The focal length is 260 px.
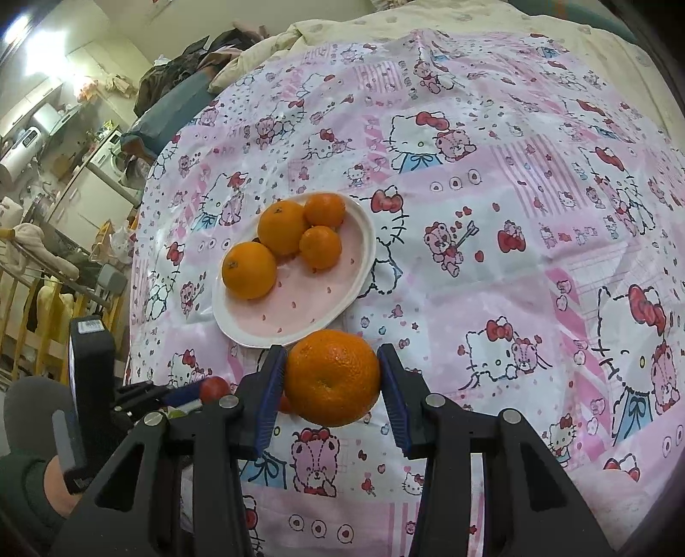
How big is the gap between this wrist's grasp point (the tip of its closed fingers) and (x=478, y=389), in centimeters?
11.9

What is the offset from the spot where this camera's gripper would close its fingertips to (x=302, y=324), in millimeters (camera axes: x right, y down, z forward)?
(-29, 0, 117)

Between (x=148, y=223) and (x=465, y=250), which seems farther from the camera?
(x=148, y=223)

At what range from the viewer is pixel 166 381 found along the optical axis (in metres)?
0.274

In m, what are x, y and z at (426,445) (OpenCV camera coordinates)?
(0.027, 0.045, 0.061)

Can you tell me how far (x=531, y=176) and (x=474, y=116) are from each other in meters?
0.135

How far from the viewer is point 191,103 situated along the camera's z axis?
1.779 feet

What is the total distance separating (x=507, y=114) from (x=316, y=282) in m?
0.313

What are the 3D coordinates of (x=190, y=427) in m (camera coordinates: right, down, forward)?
(-0.043, 0.044, 0.064)

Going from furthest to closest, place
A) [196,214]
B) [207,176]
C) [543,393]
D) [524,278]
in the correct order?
1. [207,176]
2. [196,214]
3. [524,278]
4. [543,393]

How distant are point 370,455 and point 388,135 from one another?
1.244 ft

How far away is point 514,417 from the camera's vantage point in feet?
0.198

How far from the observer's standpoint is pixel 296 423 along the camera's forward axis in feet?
0.694

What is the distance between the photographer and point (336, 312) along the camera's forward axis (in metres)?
0.216

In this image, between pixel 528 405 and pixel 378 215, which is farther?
pixel 378 215

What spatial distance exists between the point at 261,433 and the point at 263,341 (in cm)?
17.1

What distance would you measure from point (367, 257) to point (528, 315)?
6.04 inches

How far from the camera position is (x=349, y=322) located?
235 millimetres

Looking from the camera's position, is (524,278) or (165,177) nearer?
(524,278)

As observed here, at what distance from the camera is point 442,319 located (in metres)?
0.206

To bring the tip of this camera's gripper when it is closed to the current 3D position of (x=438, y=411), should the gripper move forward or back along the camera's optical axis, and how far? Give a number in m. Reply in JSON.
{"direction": "back", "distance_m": 0.061}

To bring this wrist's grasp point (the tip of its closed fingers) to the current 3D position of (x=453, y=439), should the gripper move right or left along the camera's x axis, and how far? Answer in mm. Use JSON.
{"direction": "right", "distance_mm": 32}

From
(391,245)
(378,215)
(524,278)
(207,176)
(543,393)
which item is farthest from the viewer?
(207,176)

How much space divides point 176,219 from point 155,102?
2.243ft

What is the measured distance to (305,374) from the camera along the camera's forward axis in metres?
0.101

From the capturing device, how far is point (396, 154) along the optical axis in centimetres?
30.1

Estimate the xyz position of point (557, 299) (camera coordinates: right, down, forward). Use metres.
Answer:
(0.191, 0.012, 0.162)
